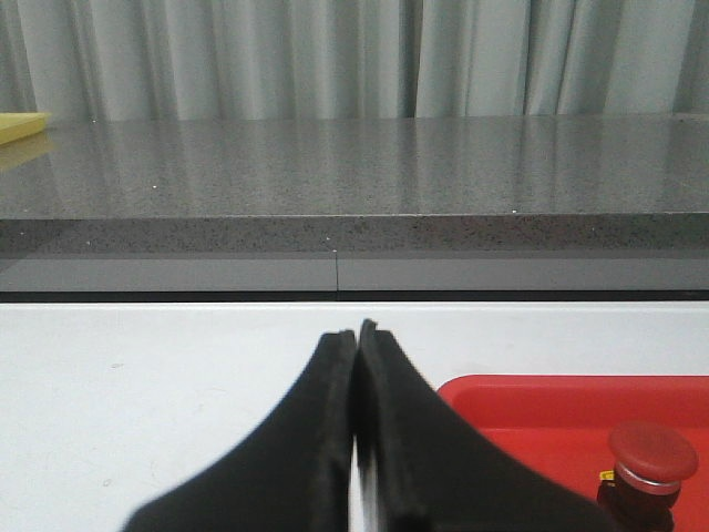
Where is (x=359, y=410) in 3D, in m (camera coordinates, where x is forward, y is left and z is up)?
(0.105, -0.001, -0.033)

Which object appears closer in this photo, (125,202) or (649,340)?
(649,340)

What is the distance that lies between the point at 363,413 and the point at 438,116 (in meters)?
1.06

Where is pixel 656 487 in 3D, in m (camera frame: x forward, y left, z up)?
(0.253, -0.139, -0.114)

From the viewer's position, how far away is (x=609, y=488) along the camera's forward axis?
0.28 m

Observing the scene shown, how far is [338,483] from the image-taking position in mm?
72

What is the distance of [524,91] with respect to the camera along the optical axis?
1.08 metres

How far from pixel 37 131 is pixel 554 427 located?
102.5cm

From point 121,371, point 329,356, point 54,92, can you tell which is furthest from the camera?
point 54,92

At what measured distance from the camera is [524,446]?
373 mm

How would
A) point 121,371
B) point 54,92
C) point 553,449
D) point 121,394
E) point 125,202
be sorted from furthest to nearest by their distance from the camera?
point 54,92 > point 125,202 > point 121,371 > point 121,394 > point 553,449

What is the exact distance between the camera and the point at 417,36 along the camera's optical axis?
105.5 centimetres

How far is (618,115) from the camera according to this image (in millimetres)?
1055

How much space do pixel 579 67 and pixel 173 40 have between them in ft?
2.58

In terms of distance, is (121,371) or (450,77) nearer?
(121,371)

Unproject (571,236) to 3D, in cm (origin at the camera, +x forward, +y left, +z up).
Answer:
(53.2, -21.0, 0.5)

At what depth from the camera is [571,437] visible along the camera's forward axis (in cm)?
37.8

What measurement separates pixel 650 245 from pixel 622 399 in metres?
0.21

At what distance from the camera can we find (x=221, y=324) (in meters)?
0.54

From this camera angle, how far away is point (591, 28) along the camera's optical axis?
1.03 m

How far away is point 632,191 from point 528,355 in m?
0.23

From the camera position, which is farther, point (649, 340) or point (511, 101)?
point (511, 101)

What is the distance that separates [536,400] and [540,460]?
40 mm
